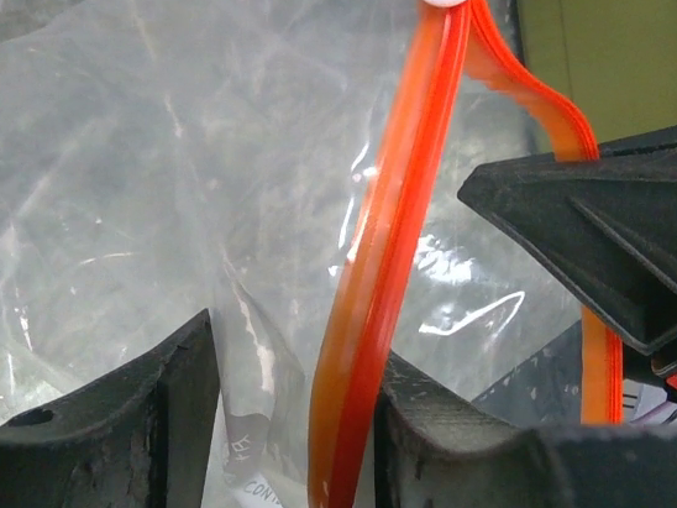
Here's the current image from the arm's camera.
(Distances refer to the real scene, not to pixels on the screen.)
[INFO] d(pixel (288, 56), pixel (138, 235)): 157 millimeters.
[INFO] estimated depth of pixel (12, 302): 277 millimeters.
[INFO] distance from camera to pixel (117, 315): 308 millimeters.
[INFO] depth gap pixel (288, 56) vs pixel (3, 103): 92 millimeters.
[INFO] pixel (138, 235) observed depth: 312 millimeters.
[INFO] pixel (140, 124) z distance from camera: 308 millimeters.
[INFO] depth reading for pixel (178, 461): 96 millimeters.
